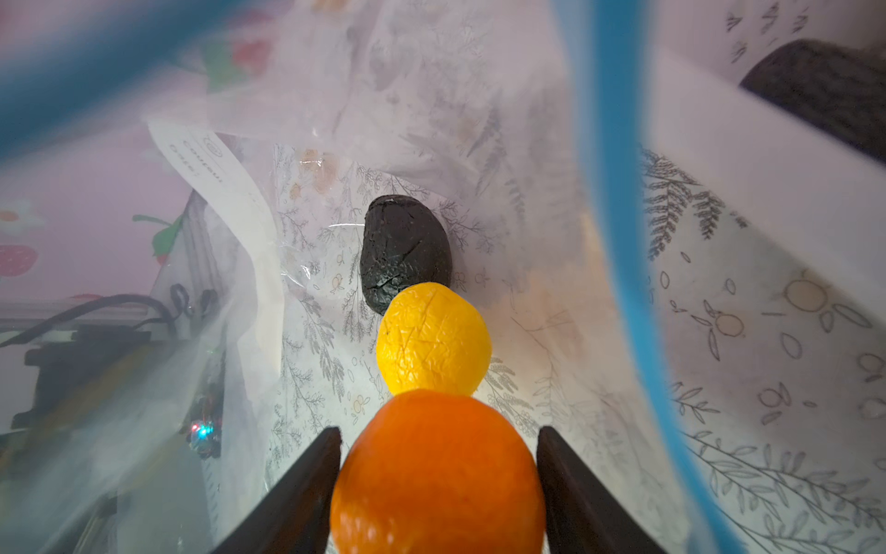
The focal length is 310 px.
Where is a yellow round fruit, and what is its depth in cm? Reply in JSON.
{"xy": [435, 343], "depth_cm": 12.6}
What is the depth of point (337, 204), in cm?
29.5
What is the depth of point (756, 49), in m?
0.130
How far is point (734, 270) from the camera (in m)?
0.126
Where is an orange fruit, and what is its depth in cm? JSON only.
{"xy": [438, 485], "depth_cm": 6.7}
